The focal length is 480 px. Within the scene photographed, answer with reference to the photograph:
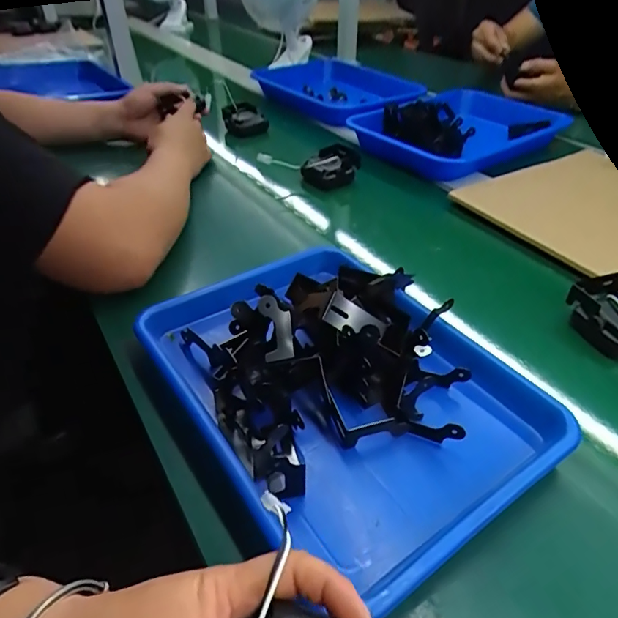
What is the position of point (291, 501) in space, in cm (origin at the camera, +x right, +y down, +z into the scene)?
(-1.3, 13.5, 33.8)

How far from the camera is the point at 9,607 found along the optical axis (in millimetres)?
226

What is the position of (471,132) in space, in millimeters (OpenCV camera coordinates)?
(299, -323, 879)

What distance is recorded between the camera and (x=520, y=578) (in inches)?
12.12

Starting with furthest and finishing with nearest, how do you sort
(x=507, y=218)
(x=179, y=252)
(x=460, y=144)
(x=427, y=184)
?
(x=460, y=144)
(x=427, y=184)
(x=507, y=218)
(x=179, y=252)

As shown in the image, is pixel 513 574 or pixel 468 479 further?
pixel 468 479

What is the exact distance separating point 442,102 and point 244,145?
403mm

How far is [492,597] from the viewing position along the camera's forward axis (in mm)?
297

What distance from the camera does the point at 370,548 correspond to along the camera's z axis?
31.3 centimetres

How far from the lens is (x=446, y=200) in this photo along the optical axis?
71.1 centimetres

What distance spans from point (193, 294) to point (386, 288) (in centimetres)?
19.1

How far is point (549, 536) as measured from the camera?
329 millimetres

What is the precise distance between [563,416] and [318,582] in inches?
9.85

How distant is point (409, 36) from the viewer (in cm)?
251.9

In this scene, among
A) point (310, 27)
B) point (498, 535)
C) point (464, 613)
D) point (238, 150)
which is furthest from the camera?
point (310, 27)

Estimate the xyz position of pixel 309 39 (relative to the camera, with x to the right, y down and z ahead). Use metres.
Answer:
(0.001, -0.679, 1.205)

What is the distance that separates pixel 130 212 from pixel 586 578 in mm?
594

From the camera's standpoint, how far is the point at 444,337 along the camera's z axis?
44.0cm

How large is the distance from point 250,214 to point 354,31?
2.615 feet

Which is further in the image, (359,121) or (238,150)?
(238,150)

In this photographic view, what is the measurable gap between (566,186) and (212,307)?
557 mm

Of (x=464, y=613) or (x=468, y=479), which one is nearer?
(x=464, y=613)

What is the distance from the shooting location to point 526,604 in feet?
0.972
